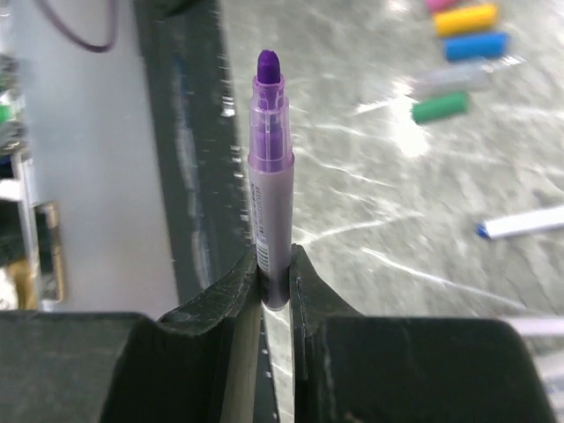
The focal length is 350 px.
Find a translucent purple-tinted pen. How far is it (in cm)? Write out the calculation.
Pixel: (270, 156)
Edge pixels: (249, 180), (293, 180)
Apparent span = 293 - 249 = 44 px
True span ≈ 1.1 cm
Depth = focal length × true span / apparent span = 350 × 1.1 / 44 = 8.8 cm
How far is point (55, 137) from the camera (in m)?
0.539
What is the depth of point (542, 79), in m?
0.180
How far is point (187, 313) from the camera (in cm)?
7.8
